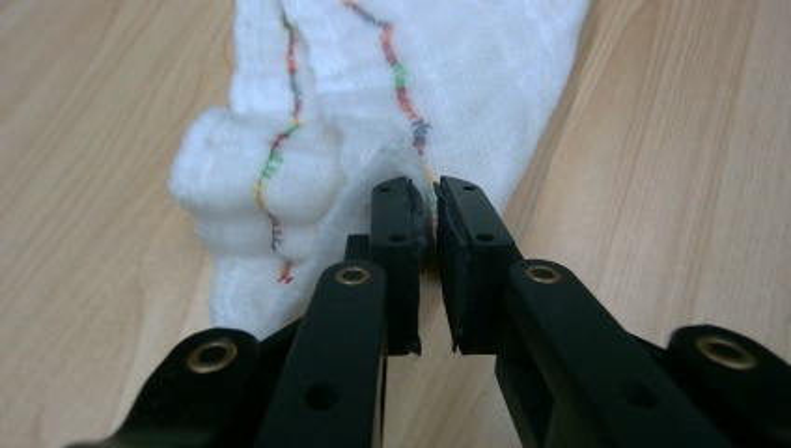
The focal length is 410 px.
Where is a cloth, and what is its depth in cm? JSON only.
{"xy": [388, 88], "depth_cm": 14.1}
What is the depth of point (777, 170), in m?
0.139
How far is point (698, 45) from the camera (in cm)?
16.0
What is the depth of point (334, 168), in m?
0.110
